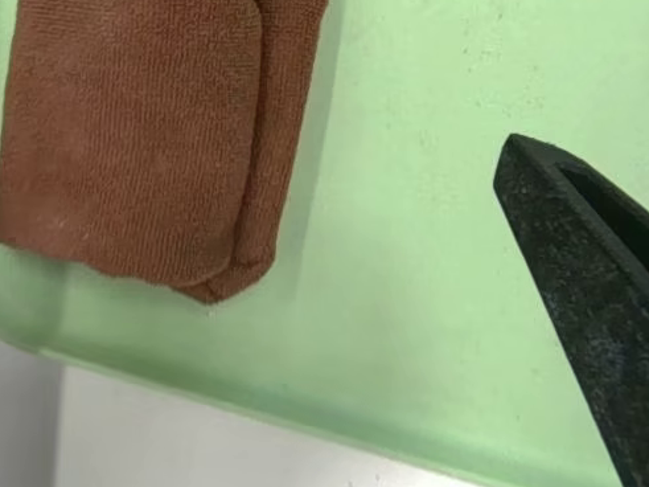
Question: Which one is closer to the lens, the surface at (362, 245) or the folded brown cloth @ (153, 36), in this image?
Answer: I'd say the folded brown cloth @ (153, 36).

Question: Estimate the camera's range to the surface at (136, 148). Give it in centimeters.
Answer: Approximately 21 centimeters.

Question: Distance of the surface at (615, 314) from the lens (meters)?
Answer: Maybe 0.10 meters.

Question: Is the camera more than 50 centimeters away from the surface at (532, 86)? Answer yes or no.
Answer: No

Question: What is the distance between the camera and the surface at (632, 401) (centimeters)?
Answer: Looks like 10 centimeters.

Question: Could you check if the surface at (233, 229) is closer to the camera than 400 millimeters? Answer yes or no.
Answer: Yes

